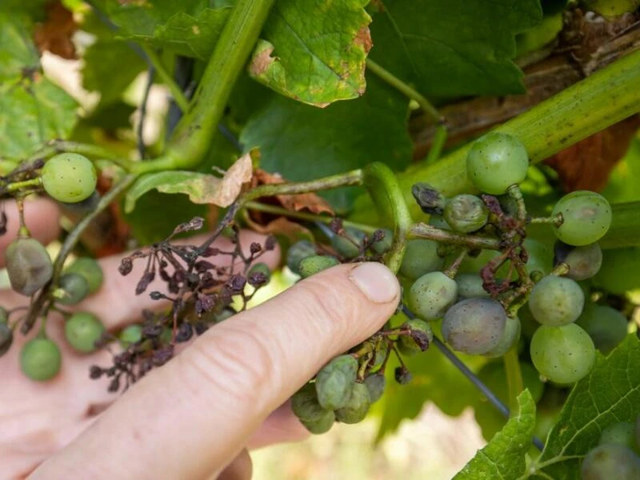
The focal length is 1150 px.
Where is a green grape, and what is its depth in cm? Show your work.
Location: (497, 162)
Endpoints: (471, 181), (522, 145)
Span in the image = √((522 − 471)² + (181 − 145)²) = 62 px
Actual span ≈ 1.4 cm
Depth = focal length × actual span / span in the image = 1150 × 1.4 / 62 = 26.0 cm
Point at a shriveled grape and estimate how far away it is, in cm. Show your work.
Location: (474, 326)
Endpoints: (442, 336), (506, 314)
Span in the image = √((506 − 442)² + (336 − 314)²) = 68 px
Actual span ≈ 1.4 cm
Depth = focal length × actual span / span in the image = 1150 × 1.4 / 68 = 23.7 cm
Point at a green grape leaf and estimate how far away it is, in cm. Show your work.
Location: (331, 137)
Endpoints: (245, 145), (405, 130)
Span in the image = √((405 − 245)² + (145 − 130)²) = 161 px
Actual span ≈ 4.7 cm
Depth = focal length × actual span / span in the image = 1150 × 4.7 / 161 = 33.6 cm
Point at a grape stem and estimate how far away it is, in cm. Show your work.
Location: (68, 250)
Endpoints: (20, 330), (130, 174)
Span in the image = √((130 − 20)² + (330 − 174)²) = 191 px
Actual span ≈ 4.9 cm
Depth = focal length × actual span / span in the image = 1150 × 4.9 / 191 = 29.5 cm
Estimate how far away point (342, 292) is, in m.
0.257
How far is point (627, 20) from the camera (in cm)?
28.9
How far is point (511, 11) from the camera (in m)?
0.297
